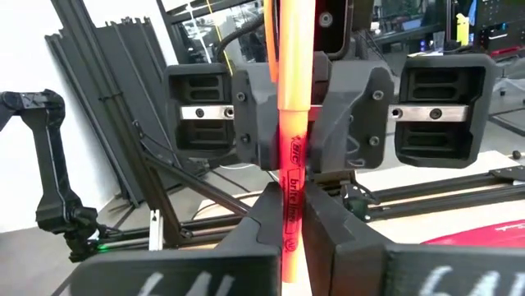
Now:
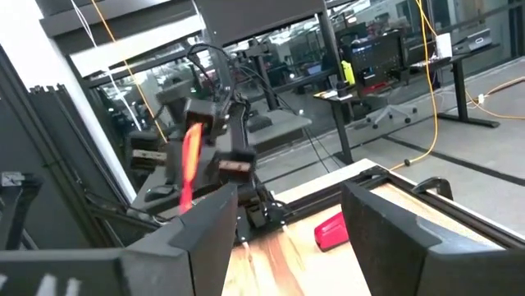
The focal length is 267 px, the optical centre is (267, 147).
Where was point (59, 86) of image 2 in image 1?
[145, 19]
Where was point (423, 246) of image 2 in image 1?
on the gripper
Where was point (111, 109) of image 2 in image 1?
[190, 49]
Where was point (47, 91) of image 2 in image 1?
[134, 23]
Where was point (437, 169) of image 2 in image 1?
out of view
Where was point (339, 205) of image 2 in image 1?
[453, 214]
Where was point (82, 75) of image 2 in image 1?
[166, 9]
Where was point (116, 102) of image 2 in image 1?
[195, 42]
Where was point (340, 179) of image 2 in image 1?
[454, 176]
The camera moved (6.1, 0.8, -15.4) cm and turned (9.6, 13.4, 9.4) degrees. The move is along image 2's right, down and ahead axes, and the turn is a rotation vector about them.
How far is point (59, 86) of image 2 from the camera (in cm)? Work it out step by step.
Same point in image 1: (145, 19)
Lens distortion: small
Without the rotation = (145, 19) rotated by (-9.6, -13.4, -9.4) degrees = (51, 84)
Disparity in x = 51 - 59 = -8 px, too small to triangulate
Depth ~ 290.9 cm
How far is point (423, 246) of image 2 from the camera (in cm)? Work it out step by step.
Same point in image 1: it moves with the camera, so can't triangulate
Depth ~ 5.9 cm
